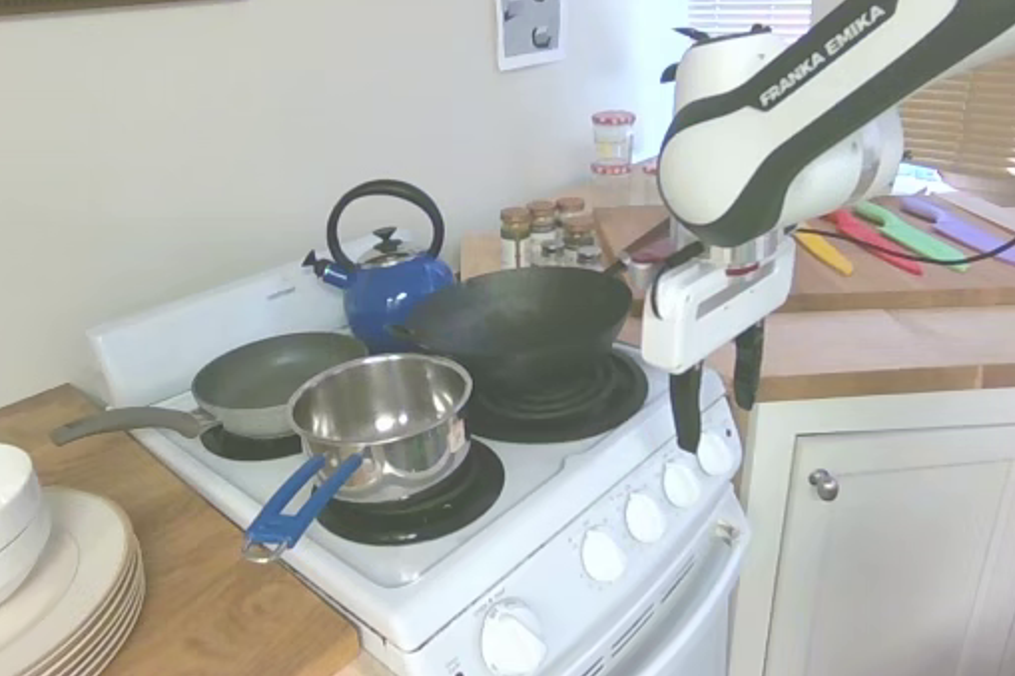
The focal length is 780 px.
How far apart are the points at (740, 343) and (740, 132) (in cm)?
30.8
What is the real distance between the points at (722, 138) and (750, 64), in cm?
12.7
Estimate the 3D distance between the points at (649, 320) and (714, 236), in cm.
12.4
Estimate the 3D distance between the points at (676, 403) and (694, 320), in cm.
9.5
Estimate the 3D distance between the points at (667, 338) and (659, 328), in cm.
1.0
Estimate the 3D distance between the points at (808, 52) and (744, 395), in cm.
39.3
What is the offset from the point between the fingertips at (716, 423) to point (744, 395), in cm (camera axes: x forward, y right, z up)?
1.5, 3.2, 2.4
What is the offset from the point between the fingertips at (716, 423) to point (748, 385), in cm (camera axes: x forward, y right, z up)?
0.9, 3.3, 3.4
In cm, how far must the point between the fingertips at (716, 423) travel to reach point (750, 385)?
4.9
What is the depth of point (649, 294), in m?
0.62
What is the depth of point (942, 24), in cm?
37.8
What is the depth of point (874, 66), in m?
0.41
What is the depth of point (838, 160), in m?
0.50
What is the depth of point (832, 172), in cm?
49.9
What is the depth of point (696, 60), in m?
0.59
